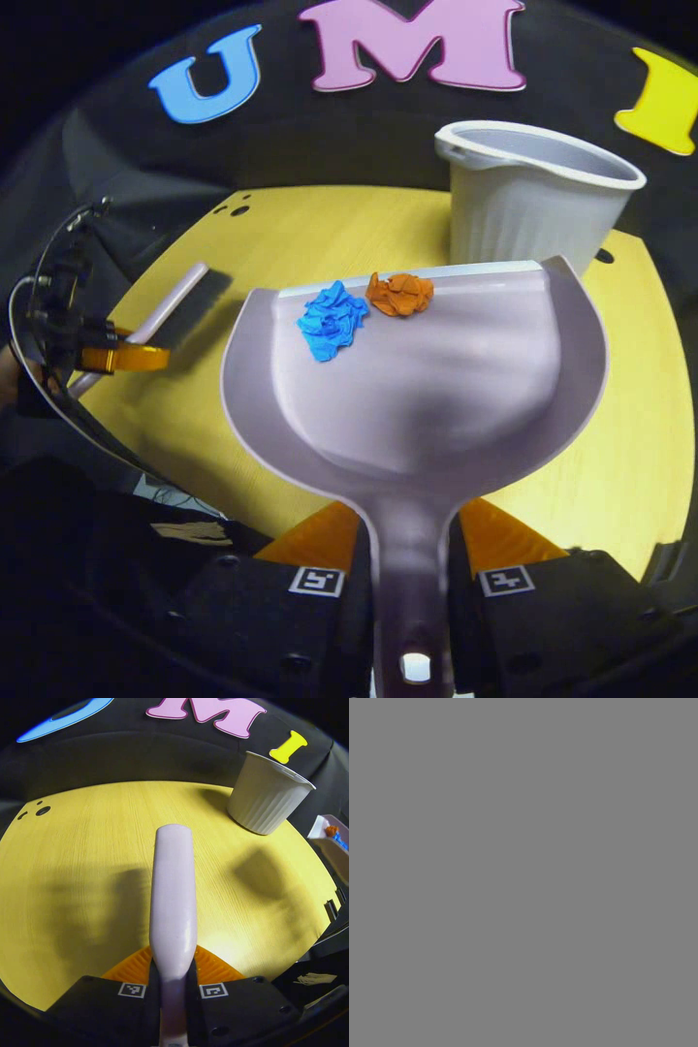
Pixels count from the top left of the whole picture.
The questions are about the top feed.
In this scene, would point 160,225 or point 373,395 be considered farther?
point 160,225

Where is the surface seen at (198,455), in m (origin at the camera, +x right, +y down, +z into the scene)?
(-0.173, 0.130, 0.300)

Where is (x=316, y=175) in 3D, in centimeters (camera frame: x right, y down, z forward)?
(-9.2, -44.3, 59.8)

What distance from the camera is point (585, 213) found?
0.156m

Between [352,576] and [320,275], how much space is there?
39.9 cm

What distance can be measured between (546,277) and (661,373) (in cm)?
26.0

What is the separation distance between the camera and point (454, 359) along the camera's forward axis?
15.1 cm

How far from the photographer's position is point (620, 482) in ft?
0.577

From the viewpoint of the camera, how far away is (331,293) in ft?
0.605

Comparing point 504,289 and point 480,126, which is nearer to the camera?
point 504,289

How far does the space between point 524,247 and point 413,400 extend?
0.191 metres

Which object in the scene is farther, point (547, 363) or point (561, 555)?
point (547, 363)

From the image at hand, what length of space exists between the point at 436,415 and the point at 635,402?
0.847ft

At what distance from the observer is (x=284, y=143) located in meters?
0.516

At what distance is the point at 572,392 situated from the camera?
10.9 cm

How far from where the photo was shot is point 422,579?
7.3 cm

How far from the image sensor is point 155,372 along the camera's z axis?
0.387 metres
